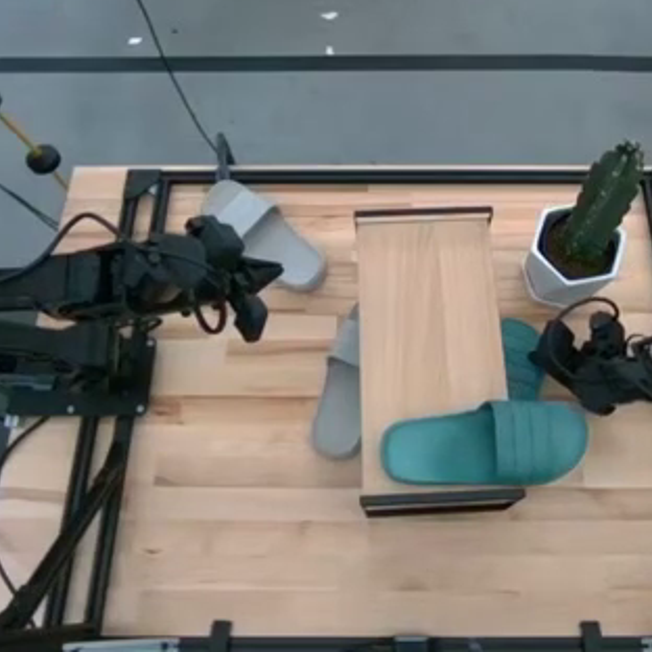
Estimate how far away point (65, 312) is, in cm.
71.9
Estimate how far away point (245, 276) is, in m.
0.83
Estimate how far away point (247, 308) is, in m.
0.79
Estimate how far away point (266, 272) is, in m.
0.87
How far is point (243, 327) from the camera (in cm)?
79.7
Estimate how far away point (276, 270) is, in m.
0.88
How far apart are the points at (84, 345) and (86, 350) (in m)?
0.006
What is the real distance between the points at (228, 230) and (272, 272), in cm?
10.3
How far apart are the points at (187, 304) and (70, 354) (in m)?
0.22
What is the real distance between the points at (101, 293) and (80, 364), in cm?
20.5
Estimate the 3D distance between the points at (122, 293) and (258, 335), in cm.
16.5
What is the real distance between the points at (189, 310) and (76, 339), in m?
0.20
